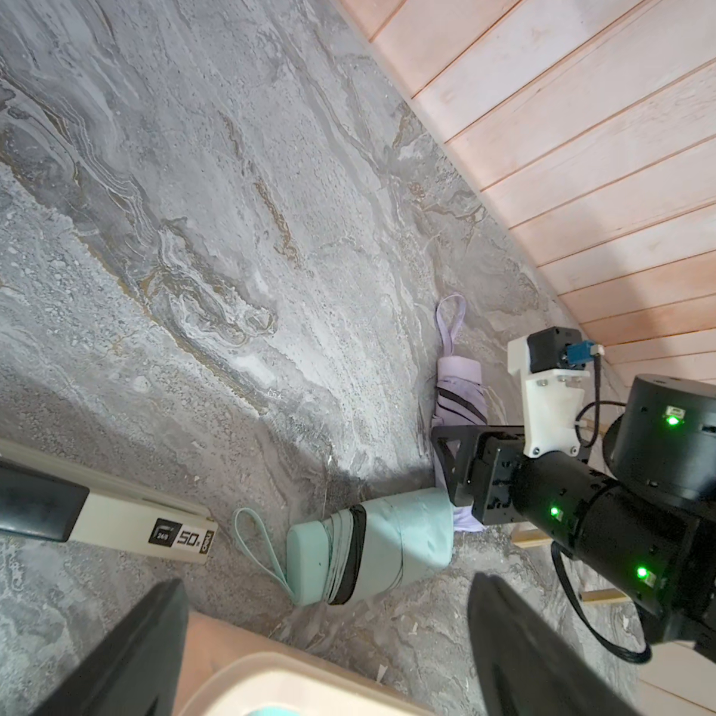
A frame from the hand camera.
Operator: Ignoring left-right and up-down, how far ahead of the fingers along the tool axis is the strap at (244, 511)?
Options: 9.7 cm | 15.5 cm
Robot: 15.5 cm
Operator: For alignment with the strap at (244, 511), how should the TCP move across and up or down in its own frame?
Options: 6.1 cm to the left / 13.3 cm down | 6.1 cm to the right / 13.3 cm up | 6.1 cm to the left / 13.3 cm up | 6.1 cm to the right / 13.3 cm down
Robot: 6.1 cm to the left / 13.3 cm down
